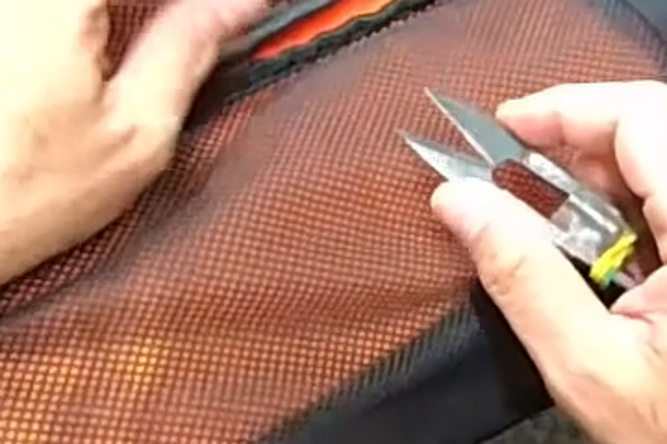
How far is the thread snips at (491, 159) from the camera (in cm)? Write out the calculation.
Endpoints: (425, 95), (640, 254)
Actual span ≈ 8.0 cm
Span in pixels = sqrt((640 - 425)^2 + (254 - 95)^2) = 267 px
Focal length ≈ 1030 px
Depth = focal length * actual span / span in pixels = 1030 * 8.0 / 267 = 30.9 cm
